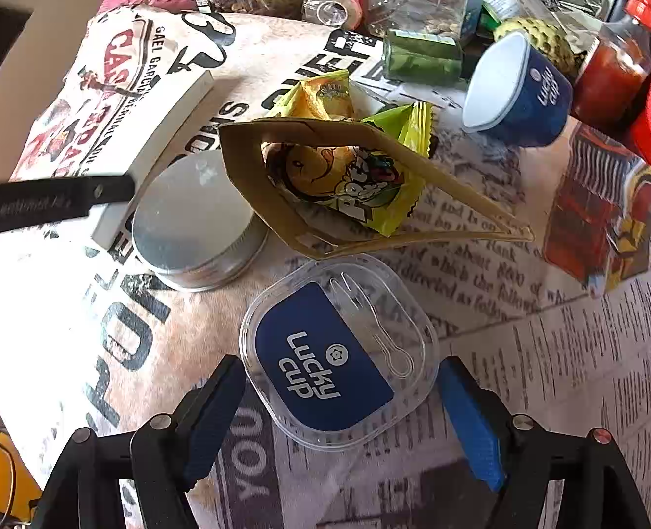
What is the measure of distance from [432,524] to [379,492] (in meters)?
0.030

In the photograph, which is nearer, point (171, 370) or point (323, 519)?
point (323, 519)

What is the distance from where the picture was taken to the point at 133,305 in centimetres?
13.5

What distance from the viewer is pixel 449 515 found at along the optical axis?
0.086 m

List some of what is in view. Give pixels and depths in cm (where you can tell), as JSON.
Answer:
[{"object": "yellow-green wrapper", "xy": [377, 195], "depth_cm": 12.1}, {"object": "silver tin", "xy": [198, 222], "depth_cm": 12.5}, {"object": "blue-labelled clear lid", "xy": [340, 352]}]

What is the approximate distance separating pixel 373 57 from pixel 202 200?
18.4cm

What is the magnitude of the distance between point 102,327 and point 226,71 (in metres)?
0.217

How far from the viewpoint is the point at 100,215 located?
0.140 m

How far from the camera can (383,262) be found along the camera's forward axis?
0.434 ft

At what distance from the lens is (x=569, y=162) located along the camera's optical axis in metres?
0.151

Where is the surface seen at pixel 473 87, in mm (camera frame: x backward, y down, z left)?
(-156, -118, -95)

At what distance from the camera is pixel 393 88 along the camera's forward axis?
18.3 centimetres

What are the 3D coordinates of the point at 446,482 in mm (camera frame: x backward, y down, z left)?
(-93, 89, -49)

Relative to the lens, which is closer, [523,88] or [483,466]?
[483,466]

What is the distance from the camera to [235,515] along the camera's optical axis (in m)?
0.093

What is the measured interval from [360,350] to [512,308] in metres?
0.074

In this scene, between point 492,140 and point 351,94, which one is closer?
point 351,94

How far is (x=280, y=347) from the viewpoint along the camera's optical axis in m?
0.119
